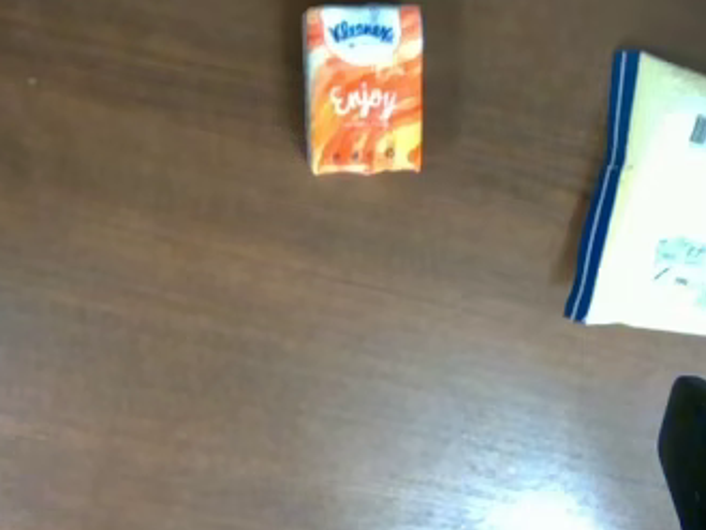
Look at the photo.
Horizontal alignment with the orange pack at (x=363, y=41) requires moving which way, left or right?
right
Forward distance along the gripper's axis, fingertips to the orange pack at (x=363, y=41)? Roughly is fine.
Roughly 0.23 metres.
